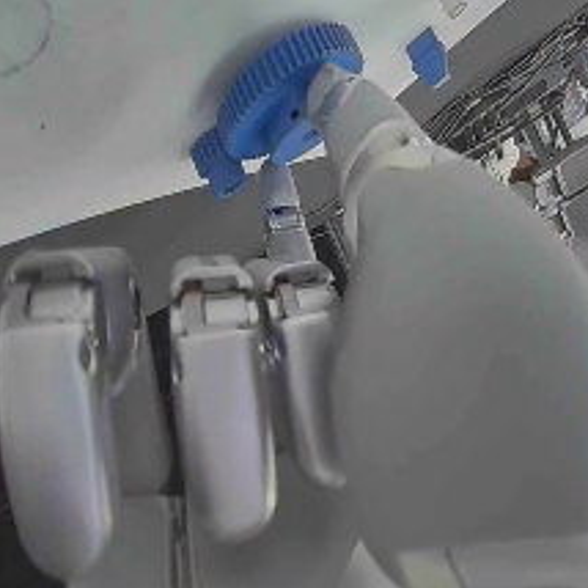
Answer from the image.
How far would I have to move to get from the gear at (273, 103) to the surface at (234, 31) in a straight line (centimetres)? Leave out the unit. 3
Length of the straight line joining the surface at (185, 83) and the surface at (53, 190) (centimetres)? Leave out the unit. 6
How far from the camera would you say the gear at (273, 103) is (centimetres)? Leave out the unit. 13
Relative to the camera, is the surface at (234, 31) farther off than the surface at (136, 201)? no
Depth to the surface at (45, 168), please. Report lengths in centimetres. Leave out the unit. 10
Does the camera see the surface at (53, 190) from a shorter distance than the surface at (114, 196)? yes
In terms of distance to the camera, which is greater: the surface at (185, 83) or the surface at (212, 9)? surface at (185, 83)
